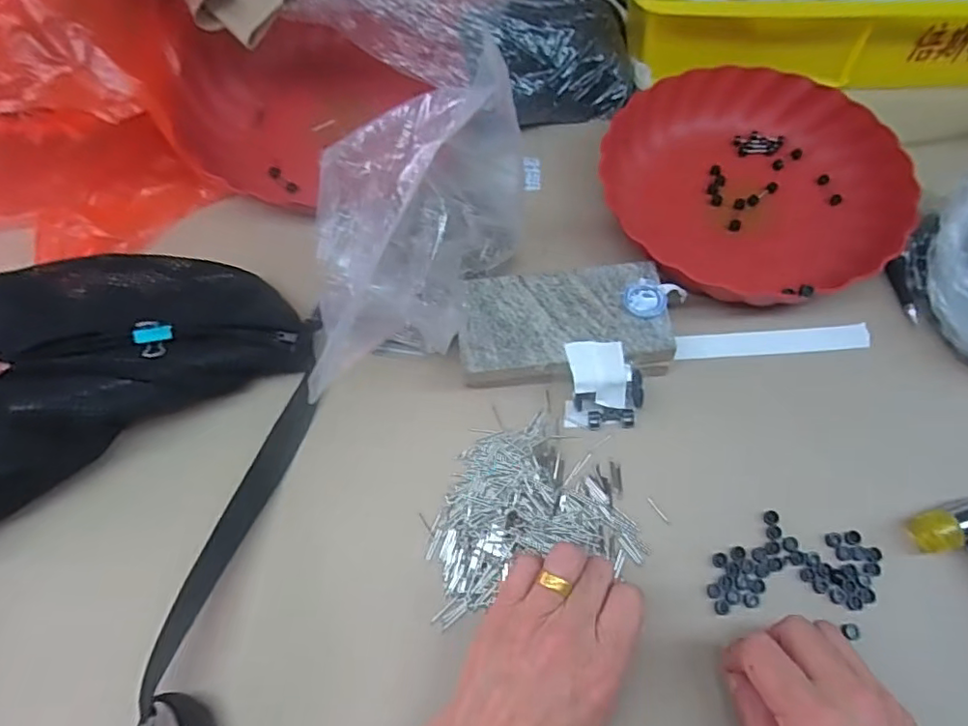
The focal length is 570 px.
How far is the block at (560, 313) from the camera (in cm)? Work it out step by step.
Opposite edges: (457, 335), (671, 320)
Real span ≈ 15.8 cm
Span in the image = √((671 - 457)² + (335 - 320)²) = 215 px
Distance from the camera = focal length × real span / span in the image = 570 × 15.8 / 215 = 41.9 cm
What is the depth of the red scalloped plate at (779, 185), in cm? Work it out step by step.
Opposite edges: (602, 185), (920, 185)
Real span ≈ 26.6 cm
Span in the image = 920 - 602 = 318 px
Distance from the camera = focal length × real span / span in the image = 570 × 26.6 / 318 = 47.7 cm
